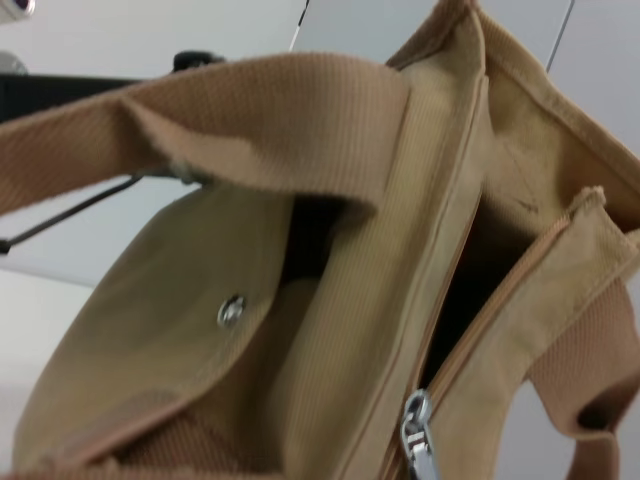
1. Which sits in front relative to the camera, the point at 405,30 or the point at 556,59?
It looks like the point at 556,59 is nearer.
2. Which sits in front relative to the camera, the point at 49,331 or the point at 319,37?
It looks like the point at 49,331 is nearer.
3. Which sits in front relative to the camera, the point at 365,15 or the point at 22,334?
It looks like the point at 22,334 is nearer.
